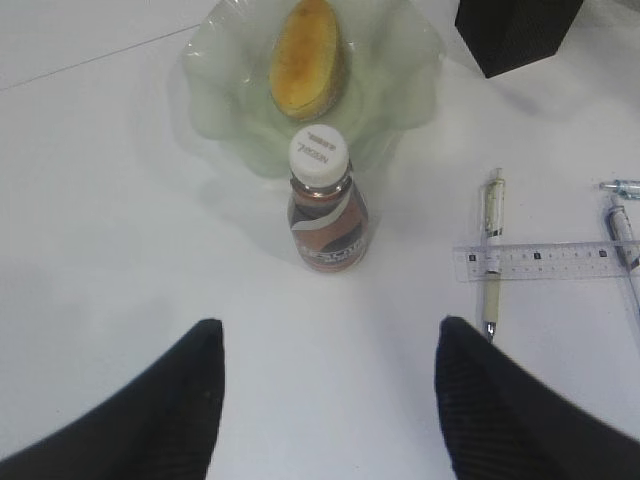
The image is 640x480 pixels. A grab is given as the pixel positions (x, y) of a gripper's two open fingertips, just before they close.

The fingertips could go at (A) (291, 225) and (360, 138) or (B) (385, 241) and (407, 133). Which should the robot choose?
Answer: A

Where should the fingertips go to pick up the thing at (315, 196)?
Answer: [[271, 192], [368, 178]]

